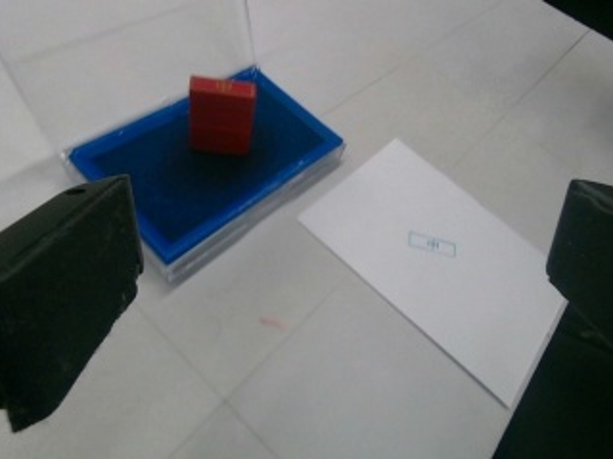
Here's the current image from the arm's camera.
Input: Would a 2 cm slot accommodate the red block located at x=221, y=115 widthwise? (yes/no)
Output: No.
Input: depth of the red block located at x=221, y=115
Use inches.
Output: The depth is 8.4 in.
